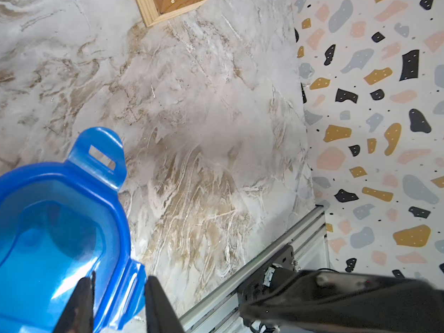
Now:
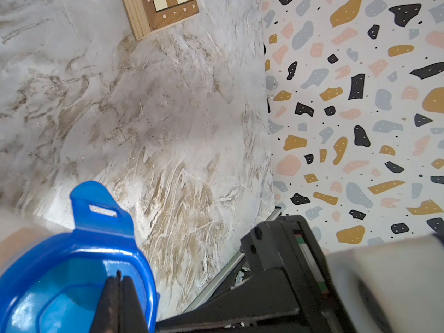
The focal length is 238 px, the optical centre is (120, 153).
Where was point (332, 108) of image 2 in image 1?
[380, 92]
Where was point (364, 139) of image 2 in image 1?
[422, 124]
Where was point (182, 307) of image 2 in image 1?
[201, 294]
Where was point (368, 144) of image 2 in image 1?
[428, 130]
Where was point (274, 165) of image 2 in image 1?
[313, 159]
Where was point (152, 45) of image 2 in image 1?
[163, 32]
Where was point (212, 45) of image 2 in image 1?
[231, 31]
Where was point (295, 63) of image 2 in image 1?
[332, 46]
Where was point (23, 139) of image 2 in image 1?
[38, 114]
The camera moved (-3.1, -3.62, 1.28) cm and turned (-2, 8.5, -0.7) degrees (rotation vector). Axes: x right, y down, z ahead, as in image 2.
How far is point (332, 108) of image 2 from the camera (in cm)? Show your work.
Same point in image 1: (380, 92)
Lens distortion: small
With the camera's turn undone = (380, 92) rotated by (2, -8.5, 0.7) degrees = (315, 94)
Disparity in x = 315 - 332 = -17 px
Pixels from centre = 315 - 120 = 195 px
Depth = (focal length × move right - pixels from centre × move ahead) / disparity = (238 × (-3.1) - 195 × 1.28) / (-17) = (-737.8 - 249.6) / (-17) = -987.4 / (-17) = 58.1 cm
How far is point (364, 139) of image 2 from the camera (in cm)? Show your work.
Same point in image 1: (422, 124)
Lens distortion: small
With the camera's turn undone = (422, 124) rotated by (2, -8.5, 0.7) degrees = (345, 123)
Disparity in x = 345 - 364 = -19 px
Pixels from centre = 345 - 120 = 225 px
Depth = (focal length × move right - pixels from centre × move ahead) / disparity = (238 × (-3.1) - 225 × 1.28) / (-19) = (-737.8 - 288) / (-19) = -1025.8 / (-19) = 54.0 cm
